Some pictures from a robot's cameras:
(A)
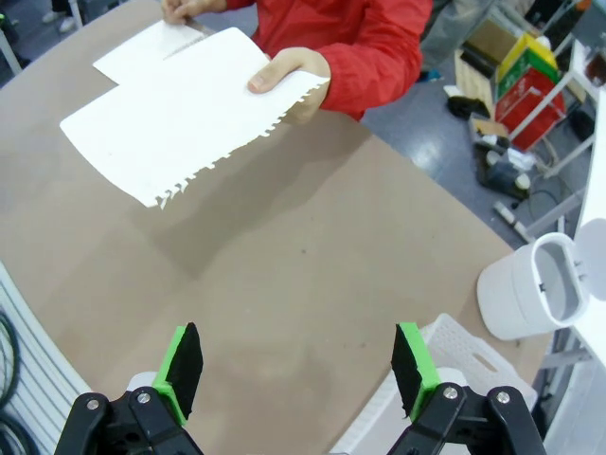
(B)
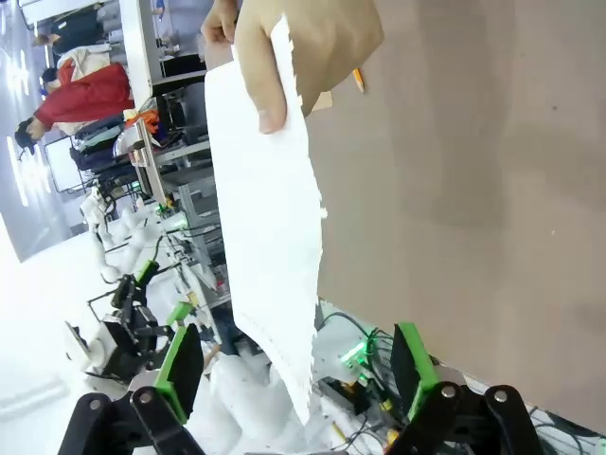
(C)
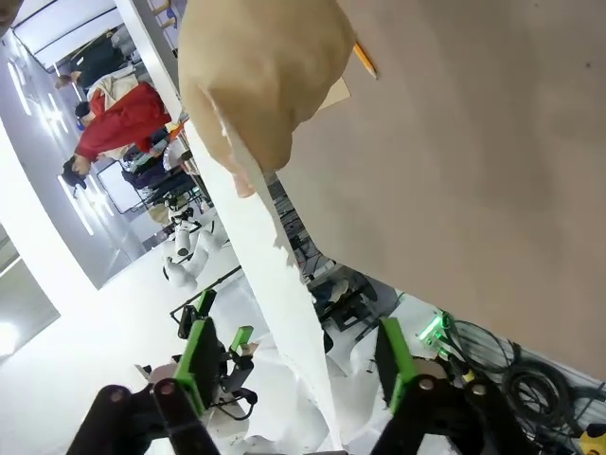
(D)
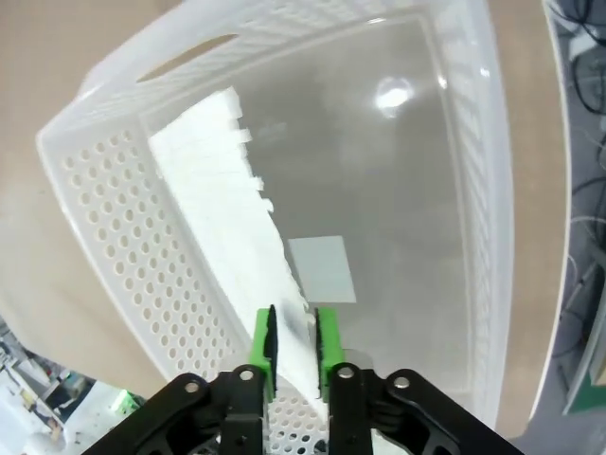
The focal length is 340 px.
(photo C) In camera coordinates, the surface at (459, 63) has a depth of 24.7 centimetres.
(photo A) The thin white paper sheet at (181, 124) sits 26.8 centimetres from the camera.
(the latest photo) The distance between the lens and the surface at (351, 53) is 14.6 centimetres.
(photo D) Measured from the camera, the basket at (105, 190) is 18.5 centimetres away.
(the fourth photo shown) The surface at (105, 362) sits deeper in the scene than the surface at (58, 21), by 27.3 centimetres.
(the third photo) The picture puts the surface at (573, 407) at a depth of 49.5 centimetres.
